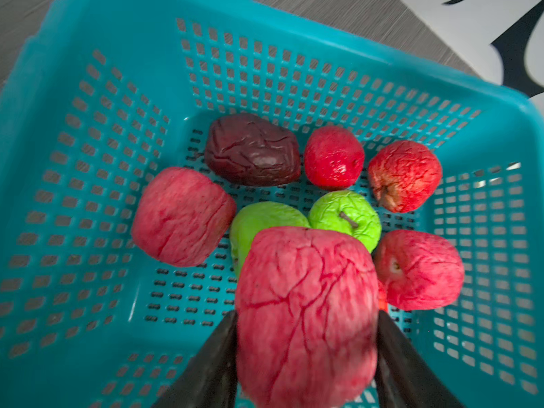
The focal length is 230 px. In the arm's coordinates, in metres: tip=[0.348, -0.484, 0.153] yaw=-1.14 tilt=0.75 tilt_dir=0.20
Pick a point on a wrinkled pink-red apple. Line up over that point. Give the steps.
Wrinkled pink-red apple: pixel (305, 318)
Going straight down, the gripper lands at: (300, 327)
Gap right in the picture ~ -0.004 m
Gap up in the picture ~ 0.008 m
Picture right, in the arm's axes = (cos(yaw), sin(yaw)) = (cos(-1.14), sin(-1.14)) = (0.418, -0.909)
Picture up, in the arm's axes = (-sin(yaw), cos(yaw)) = (0.909, 0.418)
Move = gap right * picture right + gap up * picture up = -0.004 * (0.418, -0.909) + 0.008 * (0.909, 0.418) = (0.006, 0.007) m
New position = tip + move = (0.348, -0.484) + (0.006, 0.007) = (0.354, -0.477) m
Distance to move = sqrt(0.006**2 + 0.007**2) = 0.009 m
Already lined up (within 0.02 m)? 0.009 < 0.02, so yes
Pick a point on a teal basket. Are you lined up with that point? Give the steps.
Teal basket: pixel (76, 177)
Going straight down, the gripper lands at: (300, 327)
Gap right in the picture ~ -0.128 m
Gap up in the picture ~ 0.072 m
Picture right, in the arm's axes = (cos(yaw), sin(yaw)) = (cos(-1.14), sin(-1.14)) = (0.418, -0.909)
Picture up, in the arm's axes = (-sin(yaw), cos(yaw)) = (0.909, 0.418)
Move = gap right * picture right + gap up * picture up = -0.128 * (0.418, -0.909) + 0.072 * (0.909, 0.418) = (0.012, 0.146) m
New position = tip + move = (0.348, -0.484) + (0.012, 0.146) = (0.360, -0.338) m
Distance to move = sqrt(0.012**2 + 0.146**2) = 0.146 m
Lined up (within 0.02 m)? 0.146 >= 0.02, so no
